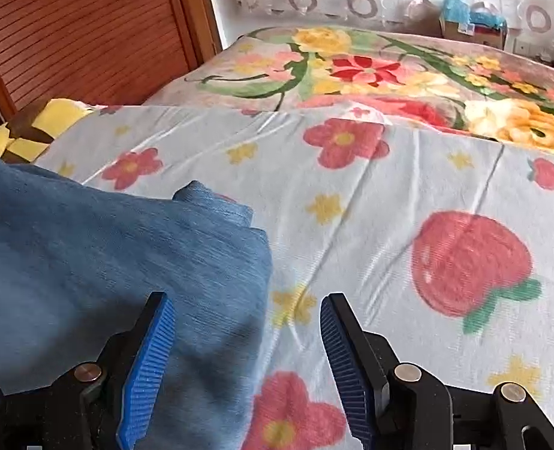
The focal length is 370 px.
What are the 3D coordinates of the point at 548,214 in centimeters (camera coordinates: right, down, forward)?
(18.1, -0.5, 20.3)

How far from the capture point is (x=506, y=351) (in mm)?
153

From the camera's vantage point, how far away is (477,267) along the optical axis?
0.188 metres

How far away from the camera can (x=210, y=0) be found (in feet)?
6.099

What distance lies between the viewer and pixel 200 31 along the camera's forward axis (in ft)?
3.844

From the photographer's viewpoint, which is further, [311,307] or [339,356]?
[311,307]

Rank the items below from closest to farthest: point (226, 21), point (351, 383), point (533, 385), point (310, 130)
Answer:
point (351, 383), point (533, 385), point (310, 130), point (226, 21)

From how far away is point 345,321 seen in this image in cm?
10.4

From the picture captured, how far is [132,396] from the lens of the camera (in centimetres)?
7.5

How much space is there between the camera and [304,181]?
0.826 feet

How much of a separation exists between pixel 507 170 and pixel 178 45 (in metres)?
1.118

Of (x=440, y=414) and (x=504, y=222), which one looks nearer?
(x=440, y=414)

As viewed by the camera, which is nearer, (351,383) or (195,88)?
(351,383)

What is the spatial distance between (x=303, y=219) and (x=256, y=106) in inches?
27.06

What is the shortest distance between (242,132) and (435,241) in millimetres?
176

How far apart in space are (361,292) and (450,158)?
0.130 metres

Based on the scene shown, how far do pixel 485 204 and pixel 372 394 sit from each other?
187 millimetres

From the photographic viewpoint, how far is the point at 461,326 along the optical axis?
0.166 m

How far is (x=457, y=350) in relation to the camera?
158mm

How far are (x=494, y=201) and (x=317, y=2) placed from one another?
185.1cm

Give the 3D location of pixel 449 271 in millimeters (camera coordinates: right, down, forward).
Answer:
(94, 25, 189)

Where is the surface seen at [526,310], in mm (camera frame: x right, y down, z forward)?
(132, 45, 164)

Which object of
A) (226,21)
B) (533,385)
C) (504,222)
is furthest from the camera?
(226,21)
